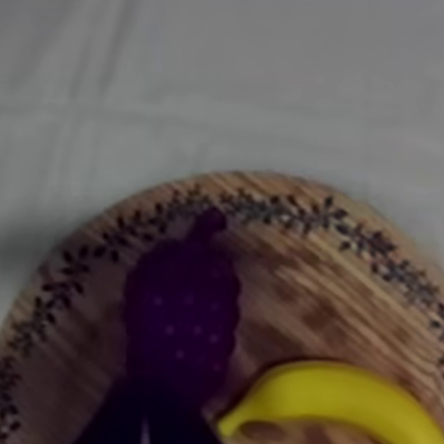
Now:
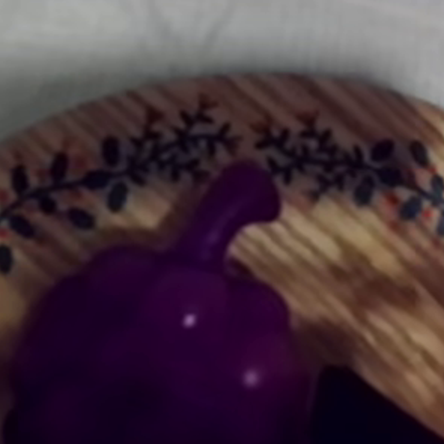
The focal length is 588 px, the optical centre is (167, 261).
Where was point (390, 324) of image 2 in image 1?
[286, 275]
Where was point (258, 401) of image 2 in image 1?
[219, 282]
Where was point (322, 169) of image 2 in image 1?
[248, 210]
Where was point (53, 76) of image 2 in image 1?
[130, 178]
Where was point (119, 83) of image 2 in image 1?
[160, 180]
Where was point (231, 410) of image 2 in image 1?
[209, 284]
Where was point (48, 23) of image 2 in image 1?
[126, 153]
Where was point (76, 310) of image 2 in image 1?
[154, 258]
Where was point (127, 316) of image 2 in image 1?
[172, 257]
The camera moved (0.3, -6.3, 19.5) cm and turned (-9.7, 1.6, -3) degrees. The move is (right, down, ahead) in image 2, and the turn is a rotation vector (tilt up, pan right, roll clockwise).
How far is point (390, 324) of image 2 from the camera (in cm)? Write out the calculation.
In image 1: (286, 275)
Lens distortion: too large to triangulate
Estimated depth ~ 14.5 cm
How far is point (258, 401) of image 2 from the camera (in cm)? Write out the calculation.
In image 1: (219, 282)
Lens distortion: too large to triangulate
Estimated depth ~ 10.0 cm
